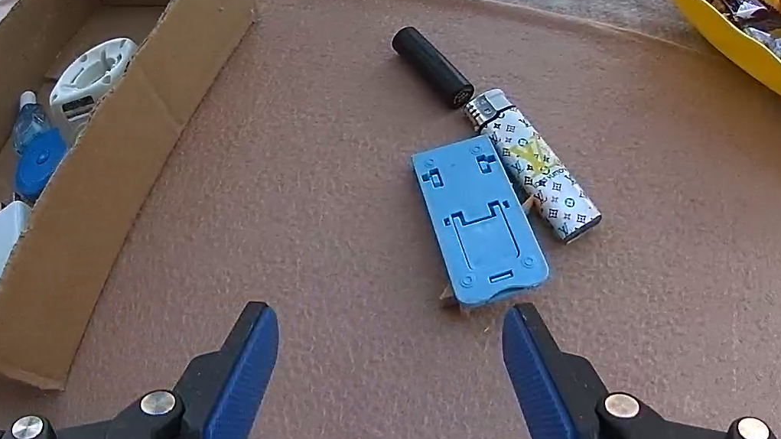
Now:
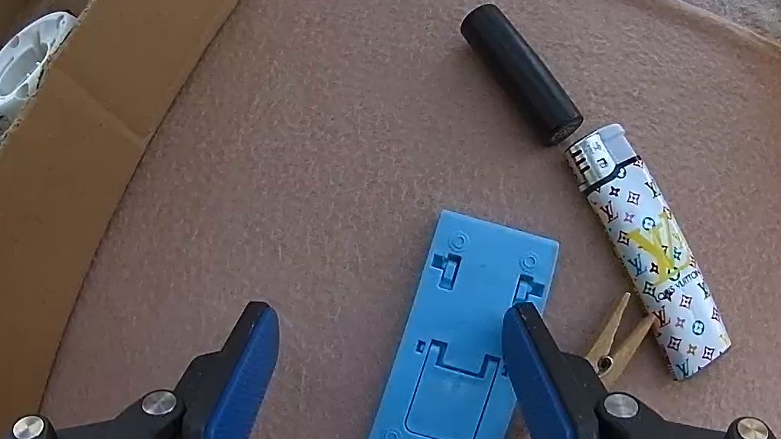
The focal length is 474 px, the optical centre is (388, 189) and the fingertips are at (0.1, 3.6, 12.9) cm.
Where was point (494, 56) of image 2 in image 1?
[414, 58]
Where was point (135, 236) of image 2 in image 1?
[173, 192]
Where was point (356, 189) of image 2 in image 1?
[329, 145]
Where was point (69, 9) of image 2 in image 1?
[128, 36]
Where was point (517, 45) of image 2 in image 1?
[428, 48]
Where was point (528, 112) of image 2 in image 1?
[437, 88]
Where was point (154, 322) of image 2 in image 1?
[190, 245]
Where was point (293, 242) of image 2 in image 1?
[288, 180]
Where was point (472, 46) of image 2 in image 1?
[400, 55]
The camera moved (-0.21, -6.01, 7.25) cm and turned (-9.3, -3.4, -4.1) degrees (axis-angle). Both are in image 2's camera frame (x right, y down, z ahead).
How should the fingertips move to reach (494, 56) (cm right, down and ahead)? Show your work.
Match in image 1: (414, 58)
Lens distortion: small
Corrected for the turn = (414, 58) rotated by (9.3, 3.4, 4.1) degrees = (458, -27)
Disparity in y = -27 - 56 = -83 px
Pixels from centre = -27 - 189 = -216 px
Depth = (focal length * move down - pixels from centre * move ahead) / disparity = (474 * (-6.01) - (-216) * 7.25) / (-83) = (-2848.74 - (-1566)) / (-83) = -1282.74 / (-83) = 15.5 cm
Right of the camera: about 3.6 cm
Down from the camera: about -4.5 cm
From the fingertips = (right, down, depth) - fingertips = (3.6, -4.5, 15.5) - (0.1, 3.6, 12.9) = (3.5, -8.1, 2.6) cm
Would closing now pinch that exact spot? no
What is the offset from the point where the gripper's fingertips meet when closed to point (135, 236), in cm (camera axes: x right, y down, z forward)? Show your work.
Match in image 1: (173, 192)
Lens distortion: large, but it mostly cancels out here
Corrected for the turn = (173, 192) rotated by (9.3, 3.4, 4.1) degrees = (206, 101)
Disparity in y = 101 - 236 = -135 px
Pixels from centre = 101 - 189 = -88 px
Depth = (focal length * move down - pixels from centre * move ahead) / disparity = (474 * (-6.01) - (-88) * 7.25) / (-135) = (-2848.74 - (-638)) / (-135) = -2210.74 / (-135) = 16.4 cm
Right of the camera: about -9.8 cm
Down from the camera: about 1.8 cm
From the fingertips = (right, down, depth) - fingertips = (-9.8, 1.8, 16.4) - (0.1, 3.6, 12.9) = (-9.9, -1.8, 3.5) cm
Would closing now pinch that exact spot? no
